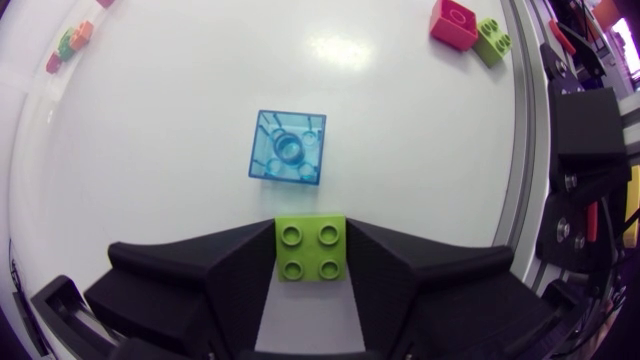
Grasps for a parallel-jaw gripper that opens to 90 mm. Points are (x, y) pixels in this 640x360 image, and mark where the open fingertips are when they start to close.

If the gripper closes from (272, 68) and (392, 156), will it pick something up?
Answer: No

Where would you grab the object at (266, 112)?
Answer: [[242, 147], [345, 157]]

